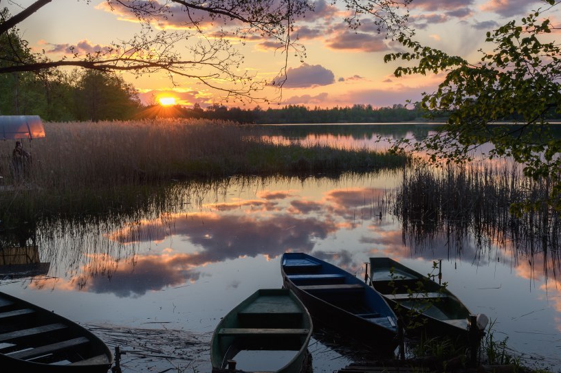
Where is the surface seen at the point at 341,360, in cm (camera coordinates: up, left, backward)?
(-225, -79, -661)

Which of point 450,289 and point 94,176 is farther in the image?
point 94,176

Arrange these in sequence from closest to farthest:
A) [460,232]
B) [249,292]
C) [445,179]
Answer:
1. [249,292]
2. [460,232]
3. [445,179]

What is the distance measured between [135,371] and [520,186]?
12.7 m

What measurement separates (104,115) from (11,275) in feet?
185

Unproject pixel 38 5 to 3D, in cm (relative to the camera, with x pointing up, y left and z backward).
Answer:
(195, 261, -555)

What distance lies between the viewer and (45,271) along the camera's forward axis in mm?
10334

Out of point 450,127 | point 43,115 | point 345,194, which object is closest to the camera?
point 450,127

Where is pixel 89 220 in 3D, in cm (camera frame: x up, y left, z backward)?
(-96, 533, -1437)

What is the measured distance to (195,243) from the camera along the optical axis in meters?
12.6

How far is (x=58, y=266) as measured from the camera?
10.6m

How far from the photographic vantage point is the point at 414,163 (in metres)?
29.3

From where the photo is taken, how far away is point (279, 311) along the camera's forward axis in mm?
7145

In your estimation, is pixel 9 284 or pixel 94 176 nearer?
pixel 9 284

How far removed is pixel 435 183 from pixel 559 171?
11096mm

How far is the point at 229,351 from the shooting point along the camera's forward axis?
633 cm

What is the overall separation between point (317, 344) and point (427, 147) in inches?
124

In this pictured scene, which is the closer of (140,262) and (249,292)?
(249,292)

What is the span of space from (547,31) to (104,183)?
16787mm

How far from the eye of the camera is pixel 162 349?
6688 mm

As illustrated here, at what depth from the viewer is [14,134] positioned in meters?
19.7

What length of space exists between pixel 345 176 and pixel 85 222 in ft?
46.4

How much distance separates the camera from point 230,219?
15.3 metres
